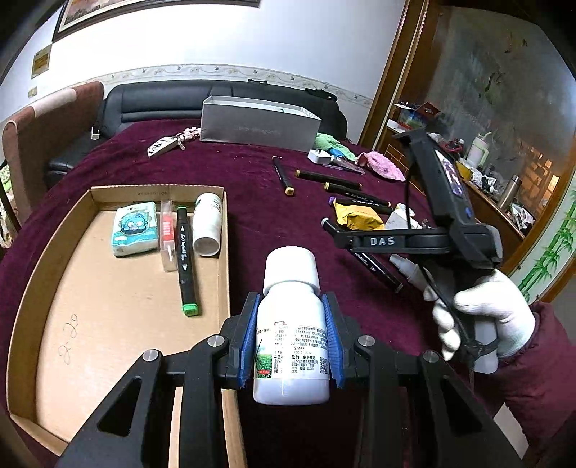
the white pill bottle @ (291, 358) span across (cm) = 3
the black marker @ (183, 226) depth (from camera) (cm) = 22
deeper of the white pill bottle @ (291, 358) and the cardboard box @ (230, 119) = cardboard box
